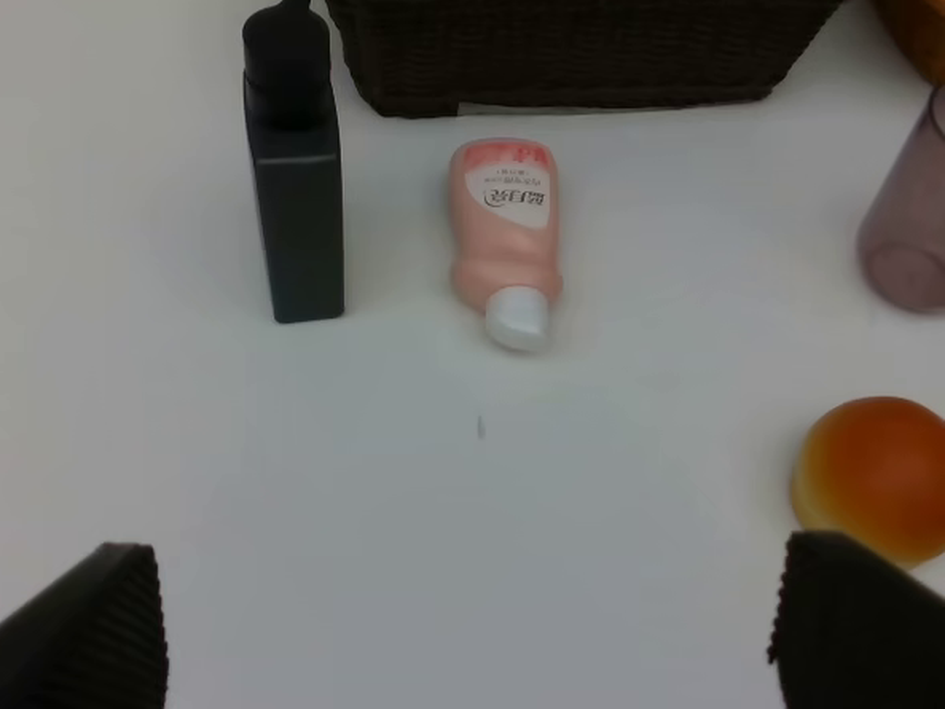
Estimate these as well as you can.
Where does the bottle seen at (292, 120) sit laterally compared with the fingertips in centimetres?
5.9 centimeters to the left
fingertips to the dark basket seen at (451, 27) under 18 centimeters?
nope
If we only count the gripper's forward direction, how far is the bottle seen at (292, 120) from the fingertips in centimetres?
roughly 27.0 centimeters
